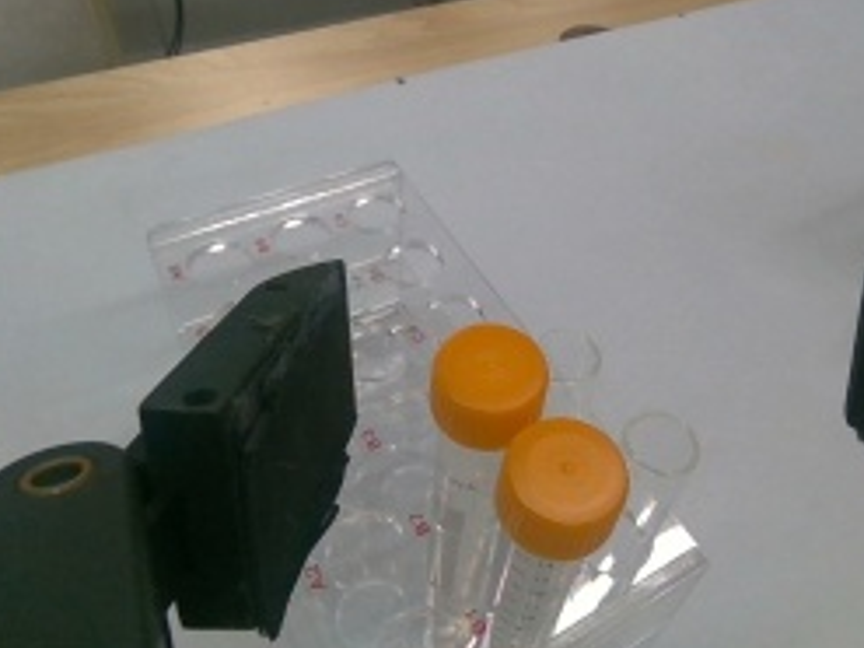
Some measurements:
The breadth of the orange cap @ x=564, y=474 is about 2.0 centimetres.
